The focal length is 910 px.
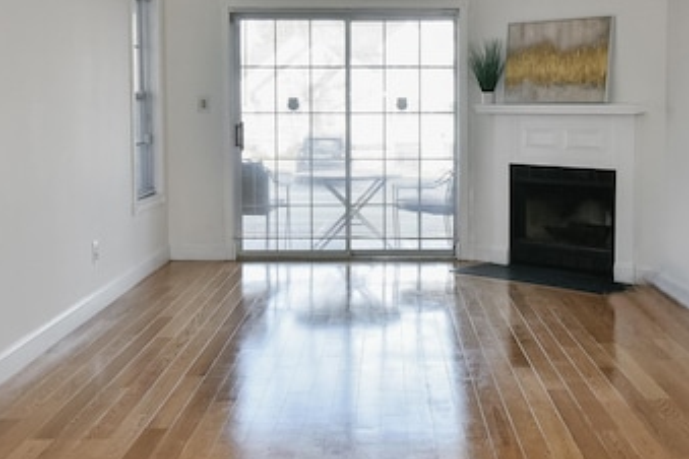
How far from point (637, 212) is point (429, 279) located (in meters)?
1.56

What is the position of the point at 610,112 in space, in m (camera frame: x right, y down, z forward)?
(1.88, -0.82, 6.30)

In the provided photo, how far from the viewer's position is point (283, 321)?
542 centimetres

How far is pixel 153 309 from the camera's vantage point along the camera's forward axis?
5773mm

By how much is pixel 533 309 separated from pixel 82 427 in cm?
292

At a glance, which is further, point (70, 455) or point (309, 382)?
point (309, 382)

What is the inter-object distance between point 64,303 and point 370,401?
81.6 inches

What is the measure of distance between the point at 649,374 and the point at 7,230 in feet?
10.1

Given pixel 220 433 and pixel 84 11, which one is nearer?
pixel 220 433

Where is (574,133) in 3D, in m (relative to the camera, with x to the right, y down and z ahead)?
(1.68, -0.70, 6.53)

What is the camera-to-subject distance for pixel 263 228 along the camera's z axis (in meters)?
7.61

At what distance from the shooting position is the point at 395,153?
740cm

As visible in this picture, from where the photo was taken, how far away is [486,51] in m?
7.02

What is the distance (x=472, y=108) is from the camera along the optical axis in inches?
285

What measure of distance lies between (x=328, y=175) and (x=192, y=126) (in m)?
1.17

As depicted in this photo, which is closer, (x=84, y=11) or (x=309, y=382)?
(x=309, y=382)

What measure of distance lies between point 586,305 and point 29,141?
3413 millimetres

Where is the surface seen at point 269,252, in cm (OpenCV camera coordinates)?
(-62, 19, 763)

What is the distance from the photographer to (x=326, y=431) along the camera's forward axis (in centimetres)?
361

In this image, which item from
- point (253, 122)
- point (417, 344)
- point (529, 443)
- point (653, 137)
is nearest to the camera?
point (529, 443)

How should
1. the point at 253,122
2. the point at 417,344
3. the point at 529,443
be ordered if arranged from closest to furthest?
1. the point at 529,443
2. the point at 417,344
3. the point at 253,122

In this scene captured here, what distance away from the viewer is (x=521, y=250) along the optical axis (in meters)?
7.06

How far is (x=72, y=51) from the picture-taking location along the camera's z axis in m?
5.21
